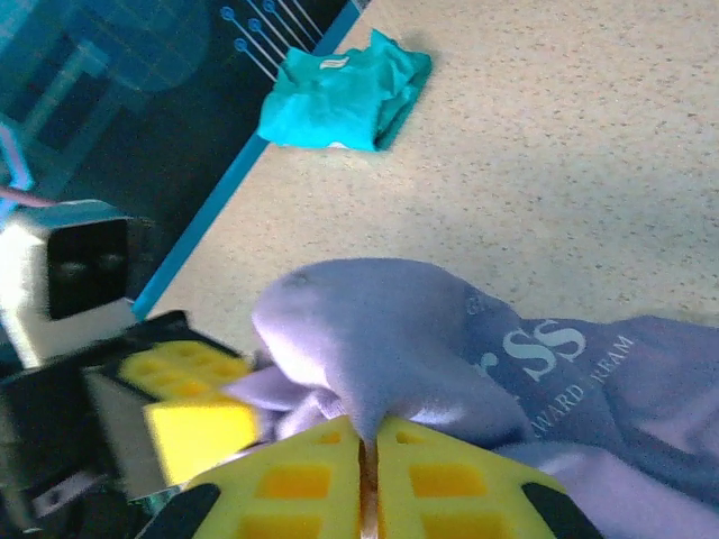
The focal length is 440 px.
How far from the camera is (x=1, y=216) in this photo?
1.836 feet

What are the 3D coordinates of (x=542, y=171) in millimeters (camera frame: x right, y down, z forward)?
(156, -89, 379)

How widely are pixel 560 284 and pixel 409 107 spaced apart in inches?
11.08

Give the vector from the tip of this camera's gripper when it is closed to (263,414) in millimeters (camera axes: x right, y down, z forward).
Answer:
(-39, 20, 77)

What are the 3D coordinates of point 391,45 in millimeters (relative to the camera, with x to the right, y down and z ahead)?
(35, -261, 498)

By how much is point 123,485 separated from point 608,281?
0.317m

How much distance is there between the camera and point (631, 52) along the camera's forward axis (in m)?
0.377

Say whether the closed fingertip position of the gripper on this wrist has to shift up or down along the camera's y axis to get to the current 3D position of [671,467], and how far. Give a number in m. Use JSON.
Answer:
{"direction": "down", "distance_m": 0.065}

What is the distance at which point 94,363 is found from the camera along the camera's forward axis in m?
0.190

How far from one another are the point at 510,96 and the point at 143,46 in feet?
1.577

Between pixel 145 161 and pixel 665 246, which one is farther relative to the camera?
pixel 145 161

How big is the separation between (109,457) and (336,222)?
0.349 m

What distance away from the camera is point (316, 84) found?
0.558 meters

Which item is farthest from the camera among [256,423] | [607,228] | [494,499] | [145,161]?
[145,161]

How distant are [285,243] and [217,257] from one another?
131 mm

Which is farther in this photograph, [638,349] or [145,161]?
[145,161]

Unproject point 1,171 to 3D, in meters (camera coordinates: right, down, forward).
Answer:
(-0.449, -0.129, 0.544)

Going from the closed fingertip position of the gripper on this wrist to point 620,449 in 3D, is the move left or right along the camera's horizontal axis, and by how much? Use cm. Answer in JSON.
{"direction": "right", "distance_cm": 13.8}

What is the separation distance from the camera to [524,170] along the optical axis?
390 mm

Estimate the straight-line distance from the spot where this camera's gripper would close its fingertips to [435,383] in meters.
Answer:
0.019

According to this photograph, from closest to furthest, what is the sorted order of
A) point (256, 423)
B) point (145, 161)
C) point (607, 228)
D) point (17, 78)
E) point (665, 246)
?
point (256, 423), point (665, 246), point (607, 228), point (17, 78), point (145, 161)

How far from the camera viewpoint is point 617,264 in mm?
313

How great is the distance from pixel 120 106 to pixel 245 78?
0.613 ft

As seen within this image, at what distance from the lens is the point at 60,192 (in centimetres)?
59.0

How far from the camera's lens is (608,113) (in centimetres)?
36.6

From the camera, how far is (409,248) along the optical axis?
0.427 metres

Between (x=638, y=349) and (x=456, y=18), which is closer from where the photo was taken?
(x=638, y=349)
